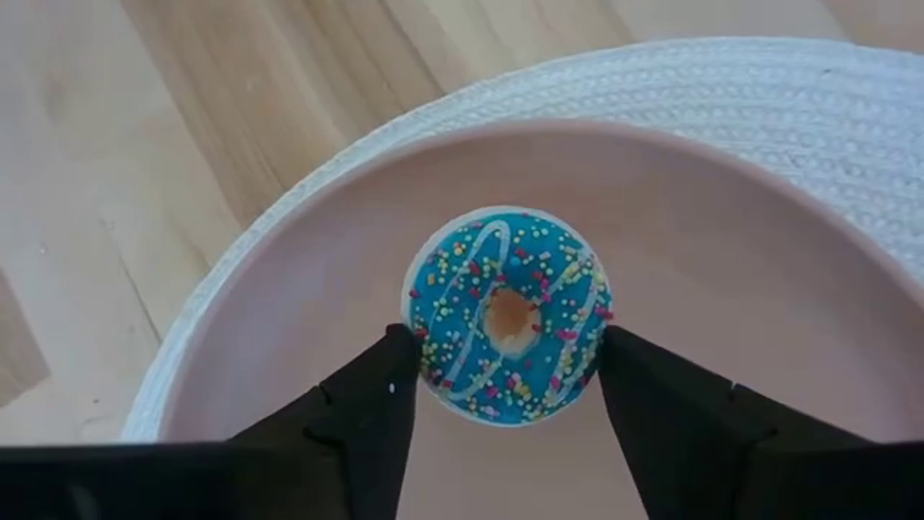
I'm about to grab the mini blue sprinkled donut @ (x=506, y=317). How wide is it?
1.6 inches
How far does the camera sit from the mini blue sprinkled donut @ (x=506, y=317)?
4.0 inches
